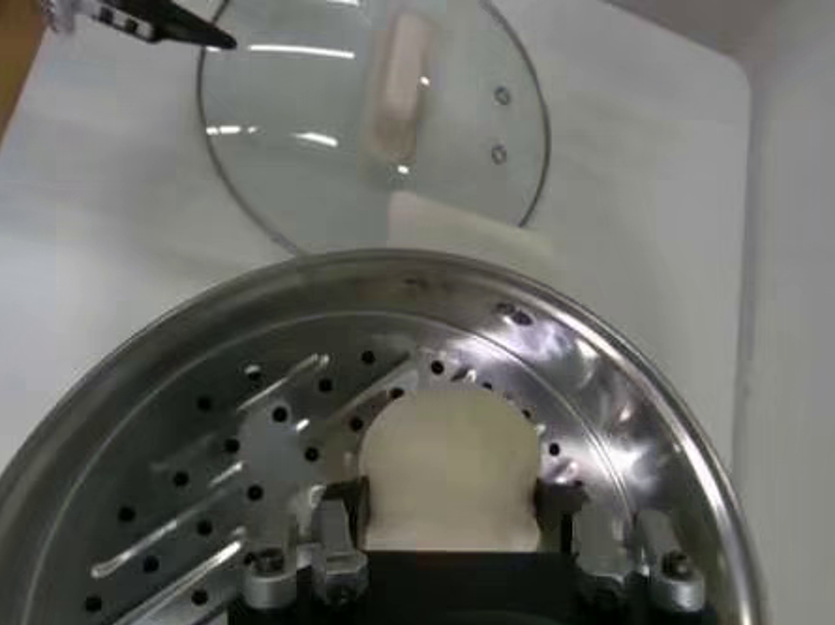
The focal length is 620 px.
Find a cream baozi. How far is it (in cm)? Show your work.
Position in the image: (453, 453)
Endpoints: (361, 465), (539, 465)
Size in the image = 539 - 361 = 178 px
True size ≈ 6.6 cm
Depth = focal length * true size / size in the image = 620 * 6.6 / 178 = 23.0 cm
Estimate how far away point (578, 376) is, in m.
0.28
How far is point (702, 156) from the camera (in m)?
0.57
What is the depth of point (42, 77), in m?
0.42
